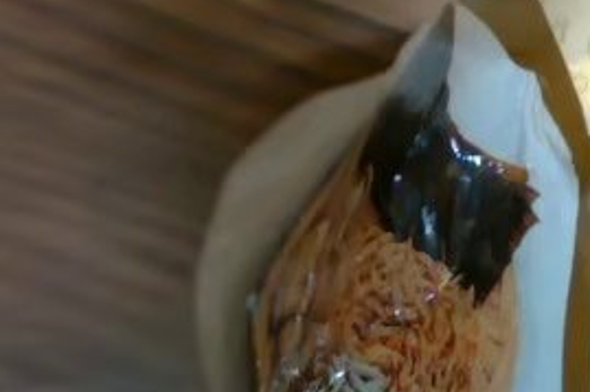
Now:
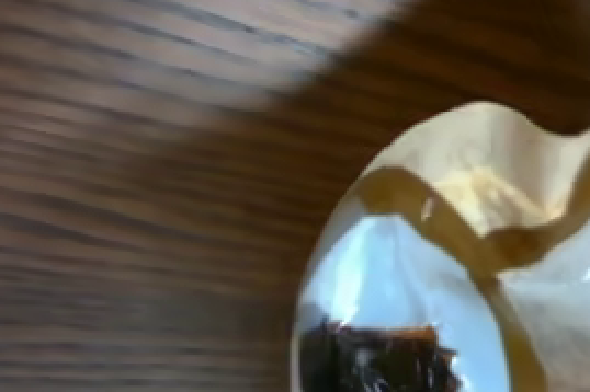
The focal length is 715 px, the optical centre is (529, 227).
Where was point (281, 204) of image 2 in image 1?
out of view
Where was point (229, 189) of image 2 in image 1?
hidden
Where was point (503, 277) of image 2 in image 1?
moved
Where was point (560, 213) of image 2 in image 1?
moved
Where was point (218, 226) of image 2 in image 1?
hidden
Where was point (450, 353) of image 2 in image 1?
moved
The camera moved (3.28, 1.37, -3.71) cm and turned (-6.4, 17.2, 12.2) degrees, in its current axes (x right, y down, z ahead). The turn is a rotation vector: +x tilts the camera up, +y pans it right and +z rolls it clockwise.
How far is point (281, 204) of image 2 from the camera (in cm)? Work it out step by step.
Match in image 1: out of view, so can't triangulate
Depth ≈ 15.9 cm
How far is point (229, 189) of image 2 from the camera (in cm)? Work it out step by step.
Match in image 1: hidden, so can't triangulate
Depth ≈ 15.3 cm
